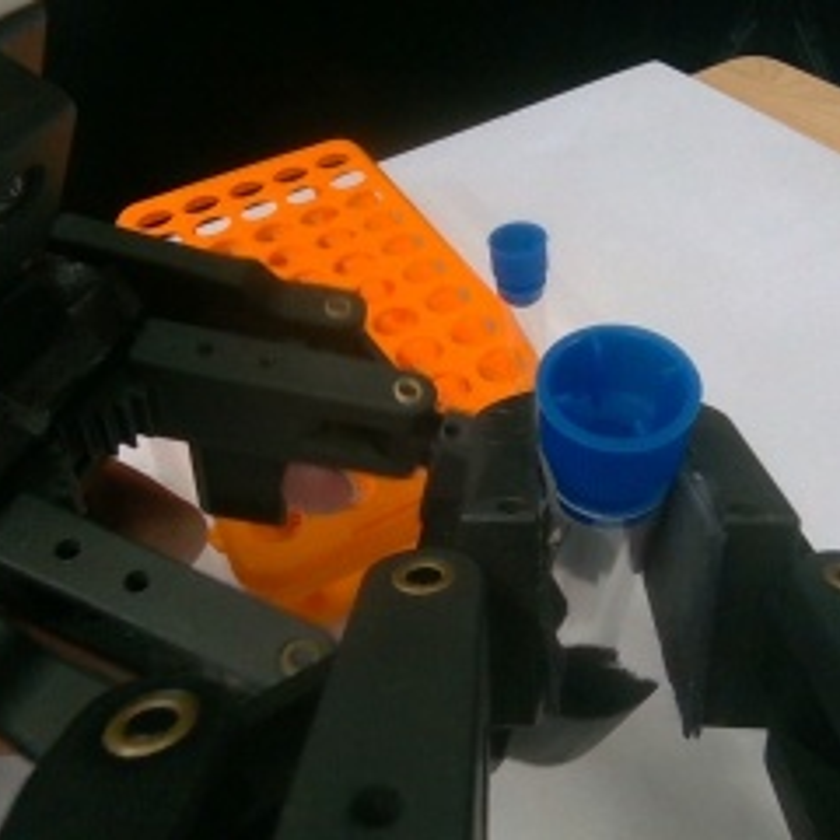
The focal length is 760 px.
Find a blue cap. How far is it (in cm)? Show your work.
Position in the image: (519, 239)
Edge pixels: (516, 222), (516, 302)
Span in the image = 302 − 222 = 80 px
True span ≈ 2.2 cm
Distance from the camera = focal length × true span / span in the image = 760 × 2.2 / 80 = 20.9 cm
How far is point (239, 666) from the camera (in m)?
0.097
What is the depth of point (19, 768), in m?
0.234
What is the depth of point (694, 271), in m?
0.376
